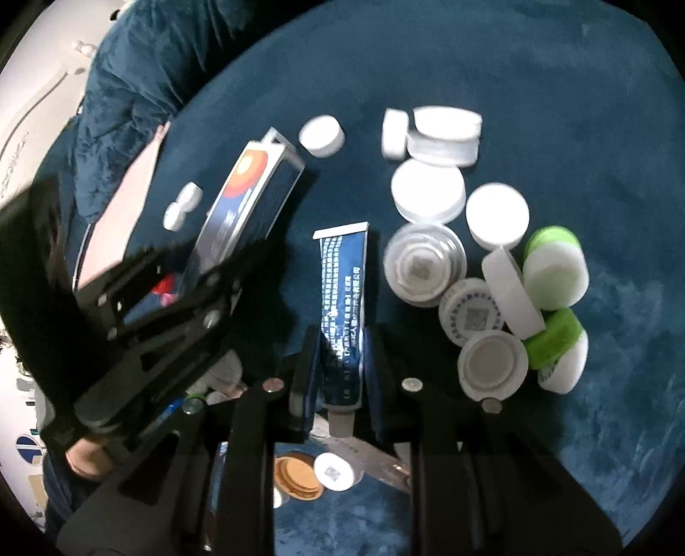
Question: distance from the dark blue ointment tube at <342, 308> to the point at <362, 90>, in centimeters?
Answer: 16.7 centimeters

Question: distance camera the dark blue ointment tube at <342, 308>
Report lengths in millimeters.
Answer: 118 millimeters

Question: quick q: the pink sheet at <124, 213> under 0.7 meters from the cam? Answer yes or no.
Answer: Yes

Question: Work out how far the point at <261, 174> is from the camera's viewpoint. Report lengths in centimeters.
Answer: 13.8 centimeters

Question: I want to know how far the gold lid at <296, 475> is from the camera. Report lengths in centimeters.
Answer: 14.3 centimeters

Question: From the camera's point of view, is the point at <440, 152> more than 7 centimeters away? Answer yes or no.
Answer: Yes

